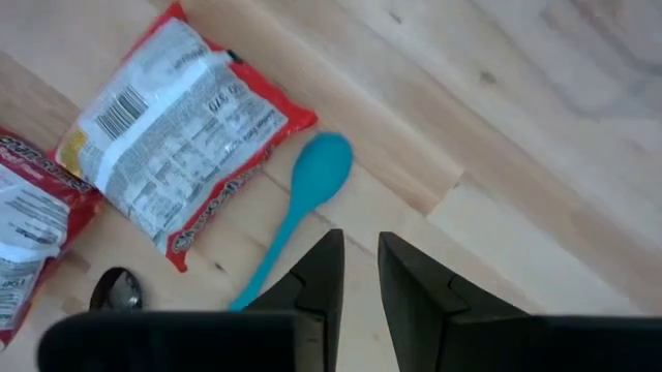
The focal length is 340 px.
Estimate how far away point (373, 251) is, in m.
0.243
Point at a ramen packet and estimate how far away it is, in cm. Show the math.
Location: (182, 126)
Edge pixels: (116, 207), (243, 63)
Size in pixels = sqrt((243 - 116)^2 + (207 - 63)^2) = 192 px
Physical size: about 11.8 cm
Depth = focal length * physical size / size in pixels = 340 * 11.8 / 192 = 20.9 cm
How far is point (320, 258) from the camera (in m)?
0.082
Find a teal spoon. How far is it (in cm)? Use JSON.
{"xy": [300, 198], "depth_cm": 23.7}
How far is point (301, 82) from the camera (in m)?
0.231
